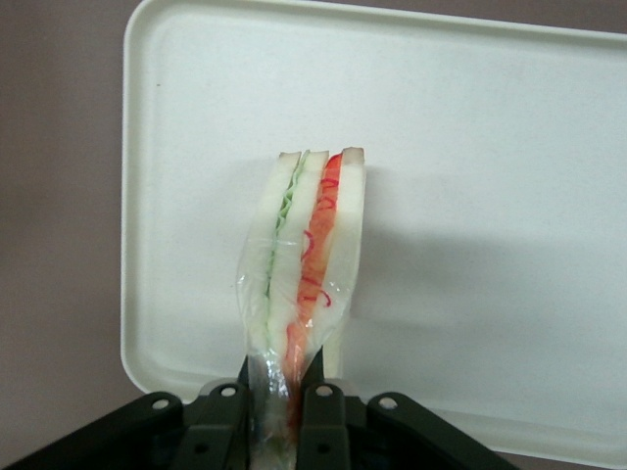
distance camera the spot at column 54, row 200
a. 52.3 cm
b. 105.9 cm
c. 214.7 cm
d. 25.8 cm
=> d
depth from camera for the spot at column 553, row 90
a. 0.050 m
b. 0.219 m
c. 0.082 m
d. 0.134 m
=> b
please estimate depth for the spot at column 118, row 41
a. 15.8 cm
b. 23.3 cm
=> b
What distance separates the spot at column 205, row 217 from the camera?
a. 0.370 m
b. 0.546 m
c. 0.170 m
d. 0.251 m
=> d
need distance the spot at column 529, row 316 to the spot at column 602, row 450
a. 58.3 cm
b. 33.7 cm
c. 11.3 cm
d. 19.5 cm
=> c
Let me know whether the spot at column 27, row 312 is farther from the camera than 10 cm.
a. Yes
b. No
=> a
